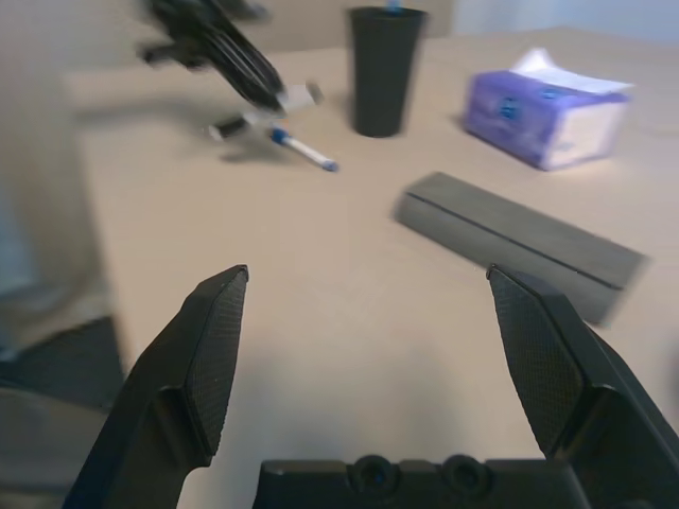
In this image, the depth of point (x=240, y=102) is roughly 55.0 centimetres.
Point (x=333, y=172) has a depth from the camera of 40.3 centimetres.
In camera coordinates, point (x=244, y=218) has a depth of 33.7 centimetres.
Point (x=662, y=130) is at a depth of 49.7 centimetres.
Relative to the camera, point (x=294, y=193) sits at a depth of 37.1 centimetres.
